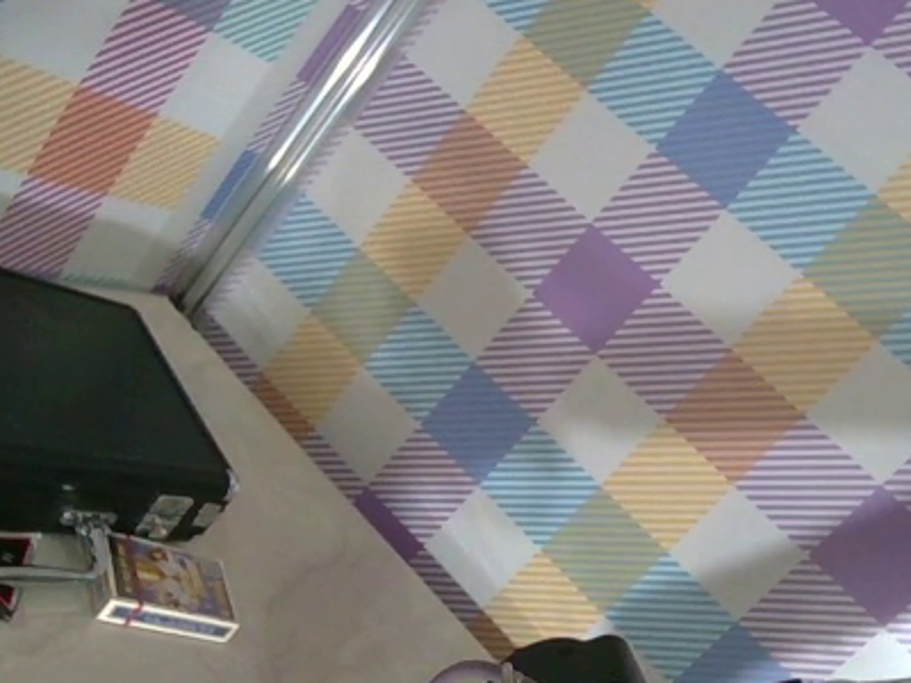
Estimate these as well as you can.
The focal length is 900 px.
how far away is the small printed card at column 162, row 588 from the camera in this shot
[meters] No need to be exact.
0.55m.
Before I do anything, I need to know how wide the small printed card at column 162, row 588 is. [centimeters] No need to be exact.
8cm.
